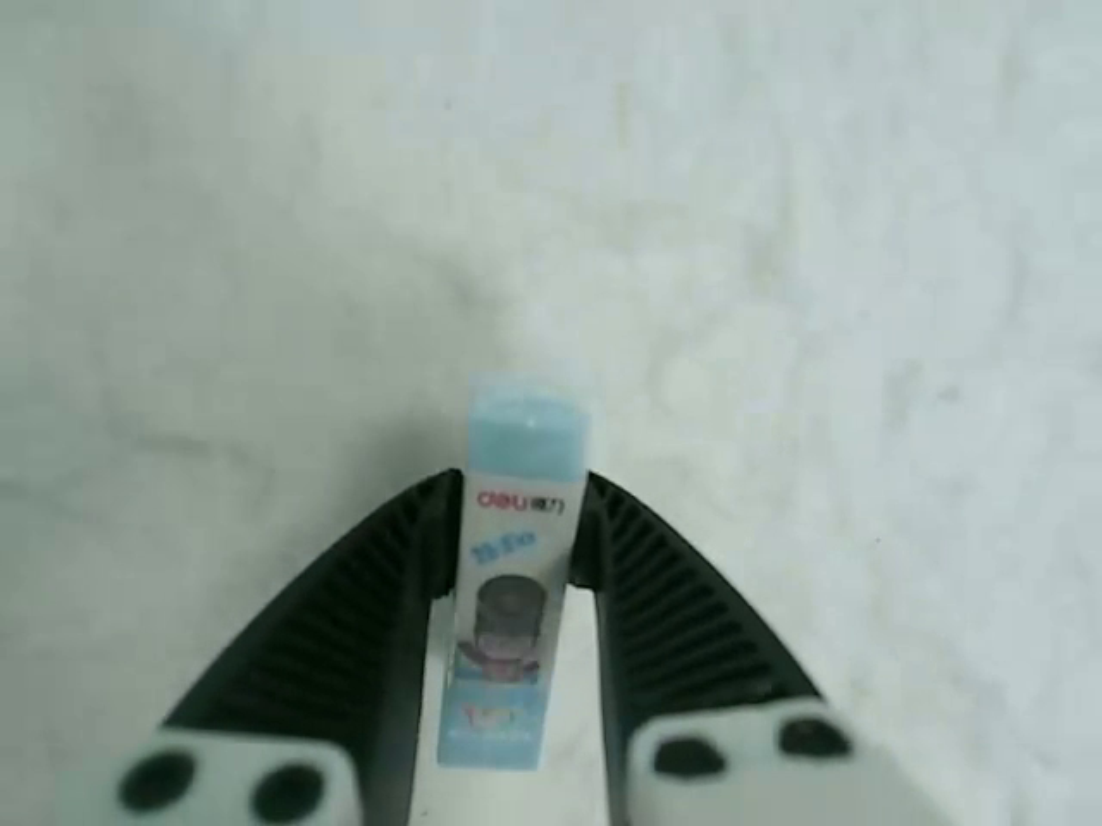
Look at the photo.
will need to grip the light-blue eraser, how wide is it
Best guess: 0.017 meters.

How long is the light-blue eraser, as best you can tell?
I make the light-blue eraser about 0.064 meters.

